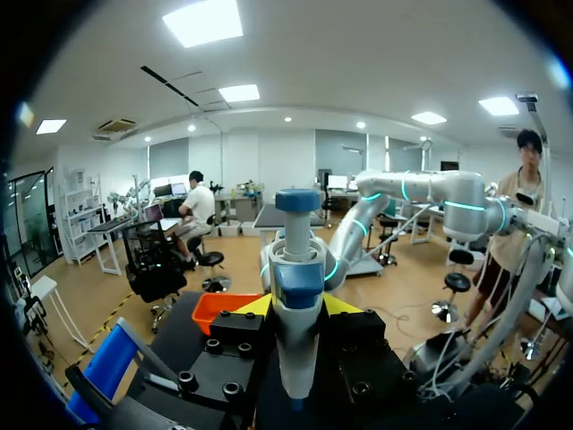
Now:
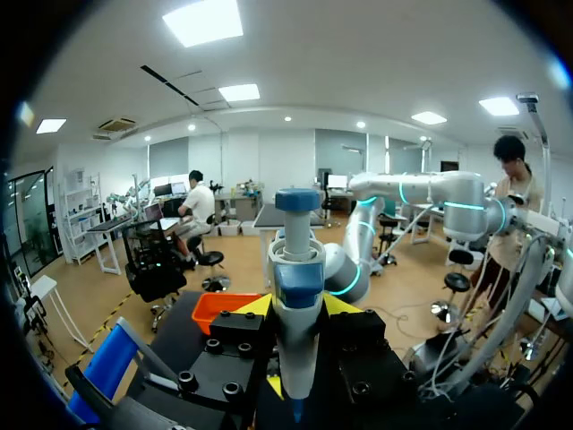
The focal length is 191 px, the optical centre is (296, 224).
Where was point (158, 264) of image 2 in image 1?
[159, 265]
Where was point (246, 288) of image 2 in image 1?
[246, 288]
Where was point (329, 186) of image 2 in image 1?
[330, 187]
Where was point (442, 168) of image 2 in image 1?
[442, 168]
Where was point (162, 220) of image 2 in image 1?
[162, 221]
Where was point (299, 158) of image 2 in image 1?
[299, 158]
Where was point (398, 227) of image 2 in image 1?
[399, 228]
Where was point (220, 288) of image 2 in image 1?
[220, 289]
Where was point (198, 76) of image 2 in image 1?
[198, 77]
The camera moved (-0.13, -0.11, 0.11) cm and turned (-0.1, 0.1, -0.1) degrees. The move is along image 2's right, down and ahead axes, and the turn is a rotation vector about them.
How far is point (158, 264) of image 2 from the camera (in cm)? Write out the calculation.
Match in image 1: (159, 265)
Lens distortion: too large to triangulate
Estimated depth ≈ 145.2 cm
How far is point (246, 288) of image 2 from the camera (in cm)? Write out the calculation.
Match in image 1: (246, 288)
Lens distortion: small
Without the rotation = (246, 288) rotated by (0.1, -0.1, 0.1) degrees = (246, 288)
Shift in x = 246 − 246 = 0 px, too small to triangulate
Estimated depth ≈ 208.9 cm
